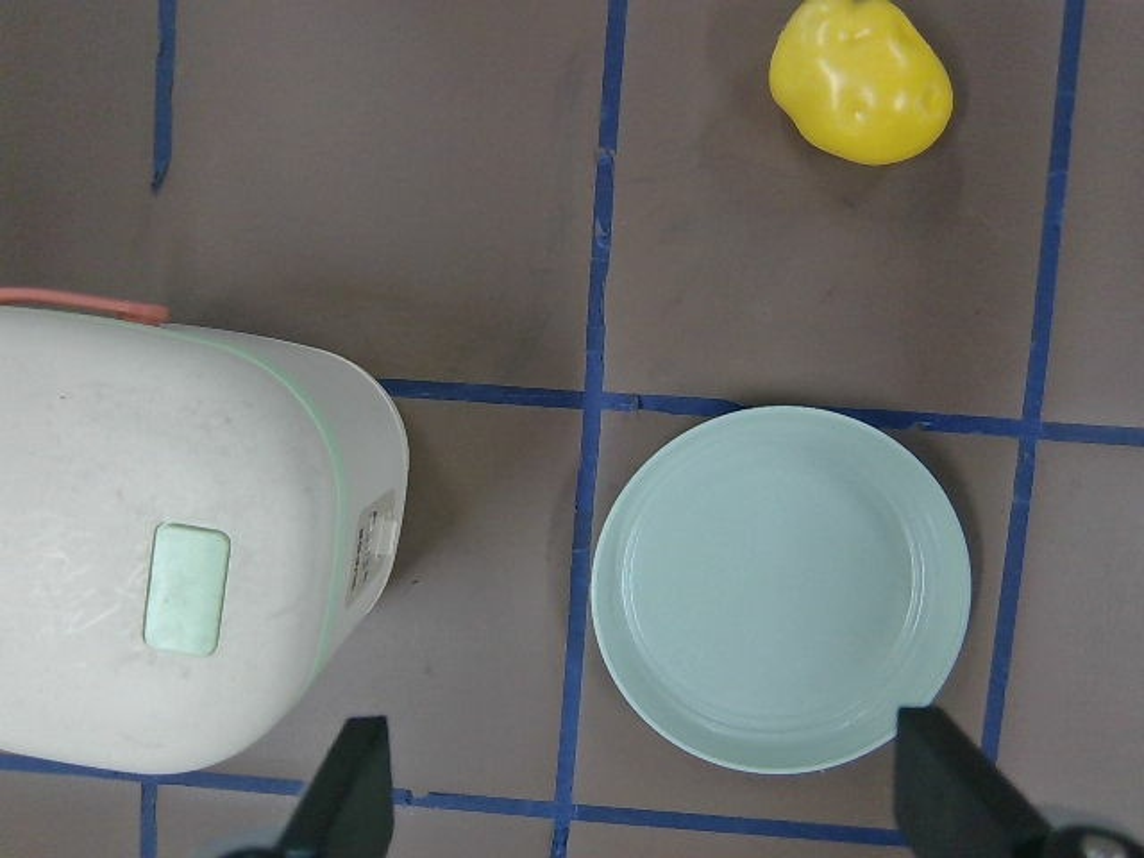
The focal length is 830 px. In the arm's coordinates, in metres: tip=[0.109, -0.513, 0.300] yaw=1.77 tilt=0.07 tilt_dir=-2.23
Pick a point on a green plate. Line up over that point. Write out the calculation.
Green plate: pixel (780, 572)
Spot straight below the gripper: (626, 517)
Offset right in the picture ≈ 0.084 m
Offset up in the picture ≈ -0.033 m
Picture right, in the arm's axes = (cos(yaw), sin(yaw)) = (cos(1.77), sin(1.77)) = (-0.198, 0.980)
Picture up, in the arm's axes = (-sin(yaw), cos(yaw)) = (-0.980, -0.198)
Move = offset right × picture right + offset up × picture up = 0.084 × (-0.198, 0.980) + (-0.033) × (-0.980, -0.198) = (0.016, 0.089) m
Goal = tip + move = (0.109, -0.513) + (0.016, 0.089) = (0.125, -0.424) m
Distance to move = √(0.016² + 0.089²) = 0.090 m
Already lined up (within 0.02 m)? 0.090 ≥ 0.02, so no
